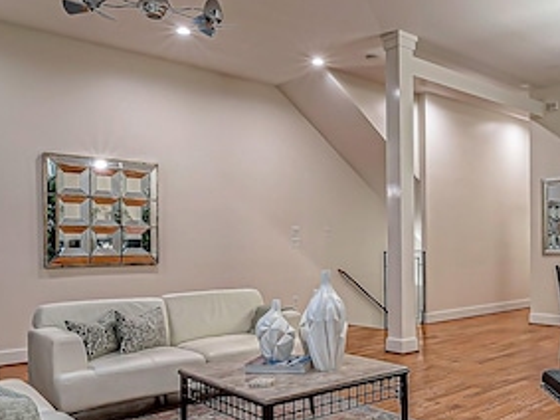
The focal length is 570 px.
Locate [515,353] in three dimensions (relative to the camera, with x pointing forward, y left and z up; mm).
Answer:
(5296, -2336, -1435)

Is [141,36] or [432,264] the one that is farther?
[432,264]

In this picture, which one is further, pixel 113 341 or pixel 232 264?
pixel 232 264

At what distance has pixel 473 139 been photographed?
8217mm

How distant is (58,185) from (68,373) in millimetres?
2881

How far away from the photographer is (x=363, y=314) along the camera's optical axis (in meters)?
8.05

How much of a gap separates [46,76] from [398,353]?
174 inches

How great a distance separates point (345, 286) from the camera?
26.3ft

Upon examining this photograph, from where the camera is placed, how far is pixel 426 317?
7.48 m

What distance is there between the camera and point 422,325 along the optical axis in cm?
728

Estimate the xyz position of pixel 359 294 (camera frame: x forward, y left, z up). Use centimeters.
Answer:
(803, -115, -119)

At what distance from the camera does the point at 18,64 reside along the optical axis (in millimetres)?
6231

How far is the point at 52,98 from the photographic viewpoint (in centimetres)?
639

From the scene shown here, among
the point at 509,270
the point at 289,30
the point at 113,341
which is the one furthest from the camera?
the point at 509,270

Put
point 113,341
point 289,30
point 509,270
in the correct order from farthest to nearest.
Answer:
point 509,270 > point 289,30 > point 113,341

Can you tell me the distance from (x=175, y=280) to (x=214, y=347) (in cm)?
271

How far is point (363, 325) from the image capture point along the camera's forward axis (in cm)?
804

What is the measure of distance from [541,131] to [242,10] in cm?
432

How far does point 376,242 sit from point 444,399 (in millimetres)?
4350

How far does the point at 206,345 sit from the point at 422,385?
1.67 meters

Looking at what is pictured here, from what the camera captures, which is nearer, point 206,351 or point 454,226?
point 206,351

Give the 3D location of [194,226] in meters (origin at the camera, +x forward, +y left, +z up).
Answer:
(7.11, 0.91, -0.20)

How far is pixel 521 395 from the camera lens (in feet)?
12.8
